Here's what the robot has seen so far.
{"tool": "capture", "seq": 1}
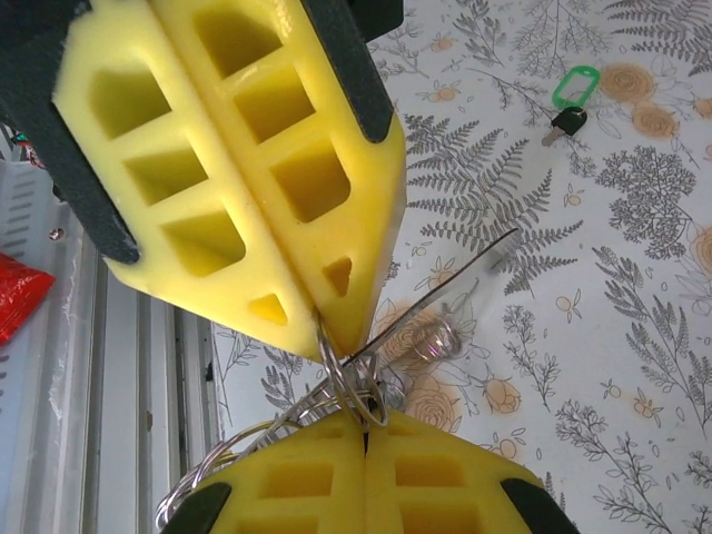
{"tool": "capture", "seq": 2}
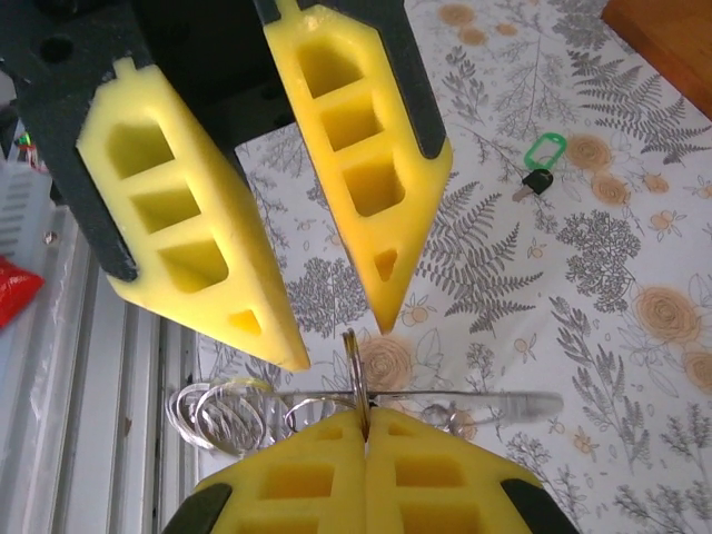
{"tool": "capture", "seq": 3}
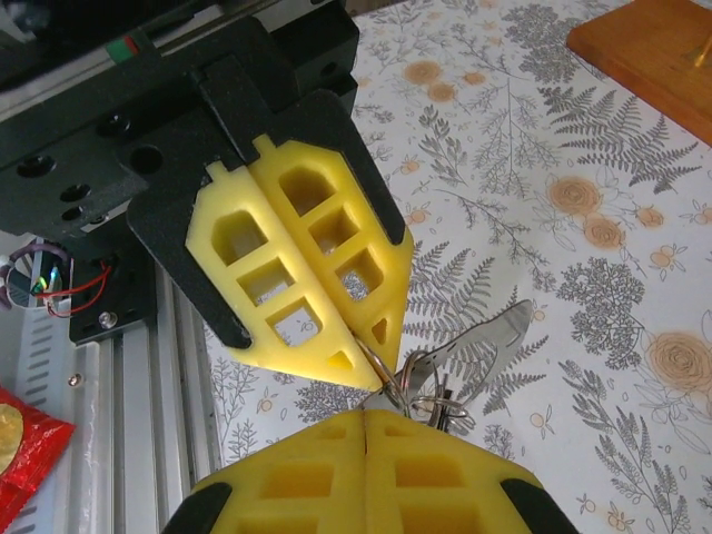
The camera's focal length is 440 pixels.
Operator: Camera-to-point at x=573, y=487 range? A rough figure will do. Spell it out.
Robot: twenty-five centimetres
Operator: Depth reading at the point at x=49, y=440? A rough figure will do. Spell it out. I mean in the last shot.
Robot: thirty centimetres
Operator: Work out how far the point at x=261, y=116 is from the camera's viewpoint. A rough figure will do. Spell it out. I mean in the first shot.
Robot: seven centimetres
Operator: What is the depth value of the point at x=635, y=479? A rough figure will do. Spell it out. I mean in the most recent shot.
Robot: twenty-five centimetres
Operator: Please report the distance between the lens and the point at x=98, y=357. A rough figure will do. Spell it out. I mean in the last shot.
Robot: thirty-four centimetres
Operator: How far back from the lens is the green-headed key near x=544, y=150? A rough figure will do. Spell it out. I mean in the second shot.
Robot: thirty-six centimetres
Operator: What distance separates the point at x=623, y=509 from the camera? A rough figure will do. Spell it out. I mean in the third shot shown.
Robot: twenty-four centimetres
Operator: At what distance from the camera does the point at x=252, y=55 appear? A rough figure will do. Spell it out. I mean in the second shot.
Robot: eleven centimetres
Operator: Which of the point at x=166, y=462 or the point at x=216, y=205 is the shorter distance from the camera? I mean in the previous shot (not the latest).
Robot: the point at x=216, y=205
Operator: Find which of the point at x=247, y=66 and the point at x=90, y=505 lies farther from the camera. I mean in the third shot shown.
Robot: the point at x=90, y=505
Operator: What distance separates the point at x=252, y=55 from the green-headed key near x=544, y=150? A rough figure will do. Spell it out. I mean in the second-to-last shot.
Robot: thirty-one centimetres
